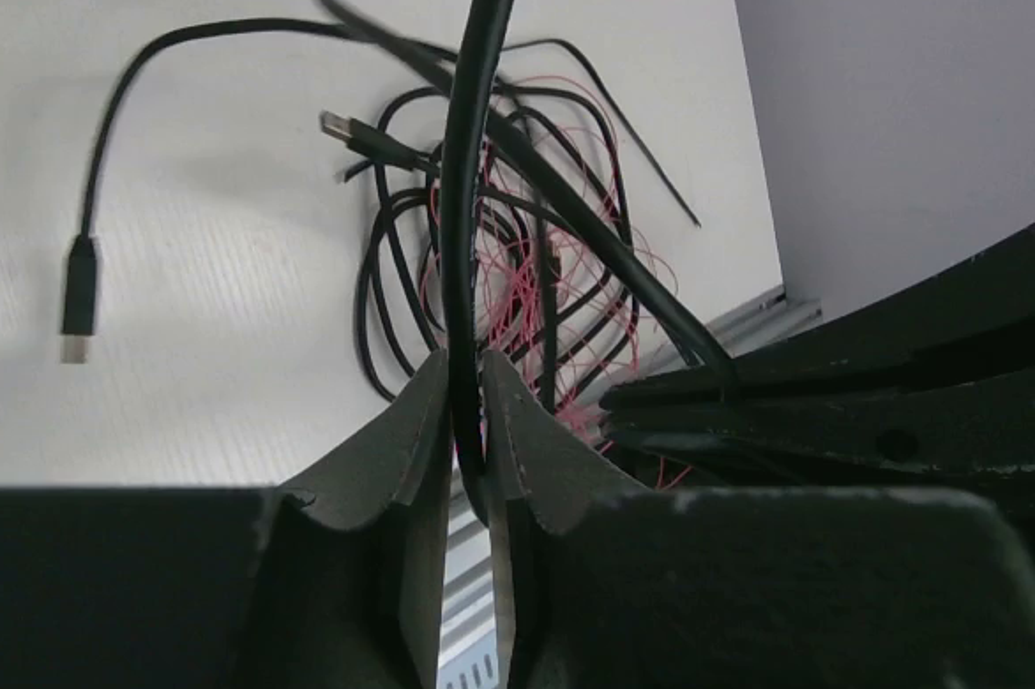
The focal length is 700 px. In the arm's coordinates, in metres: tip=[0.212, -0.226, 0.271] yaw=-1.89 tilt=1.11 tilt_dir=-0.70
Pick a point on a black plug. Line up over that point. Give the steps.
Black plug: pixel (78, 304)
Going straight down, the gripper lands at: (169, 354)
Error right in the picture ≈ -0.044 m
Error up in the picture ≈ 0.024 m
Picture right, in the arm's axes = (cos(yaw), sin(yaw)) = (cos(-1.89), sin(-1.89)) = (-0.314, -0.949)
Picture up, in the arm's axes = (-sin(yaw), cos(yaw)) = (0.949, -0.314)
Move = error right × picture right + error up × picture up = -0.044 × (-0.314, -0.949) + 0.024 × (0.949, -0.314) = (0.037, 0.034) m
Target = tip + move = (0.212, -0.226) + (0.037, 0.034) = (0.249, -0.192) m
Distance to move = √(0.037² + 0.034²) = 0.050 m
Lined up before moving (within 0.02 m)? 0.050 ≥ 0.02, so no
